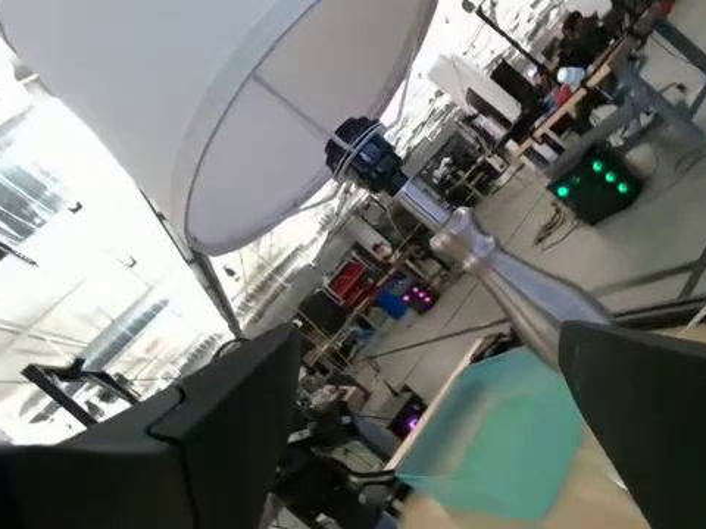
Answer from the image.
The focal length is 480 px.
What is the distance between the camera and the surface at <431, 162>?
486.9 centimeters

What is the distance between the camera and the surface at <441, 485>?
52.5 centimeters

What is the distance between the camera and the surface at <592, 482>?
40.0 centimeters

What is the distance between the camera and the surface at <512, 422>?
60.4 centimeters

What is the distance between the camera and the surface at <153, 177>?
28.9 centimeters

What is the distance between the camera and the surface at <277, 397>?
9.2 centimeters

